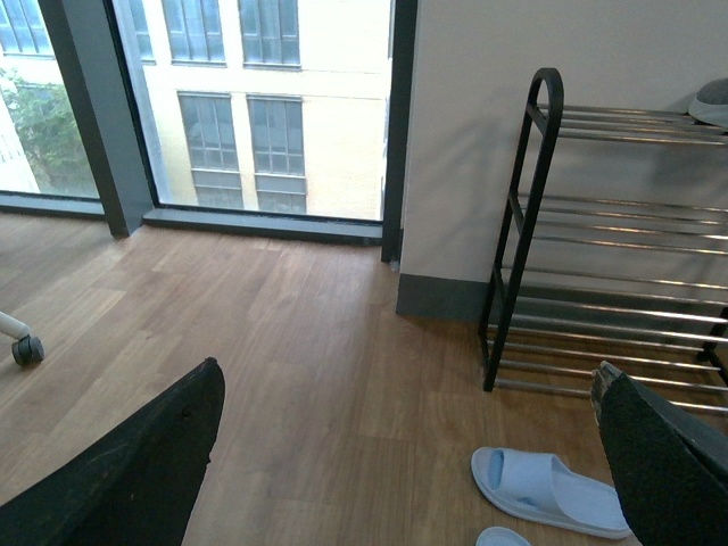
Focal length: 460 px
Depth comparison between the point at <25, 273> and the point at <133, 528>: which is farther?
the point at <25, 273>
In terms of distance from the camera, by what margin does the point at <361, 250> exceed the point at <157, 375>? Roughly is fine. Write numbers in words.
thirty-six centimetres
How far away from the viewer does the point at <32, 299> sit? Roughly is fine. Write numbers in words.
one hundred seven centimetres
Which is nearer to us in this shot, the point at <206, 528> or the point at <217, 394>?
the point at <217, 394>
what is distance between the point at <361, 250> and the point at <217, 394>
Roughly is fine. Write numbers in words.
one hundred twelve centimetres
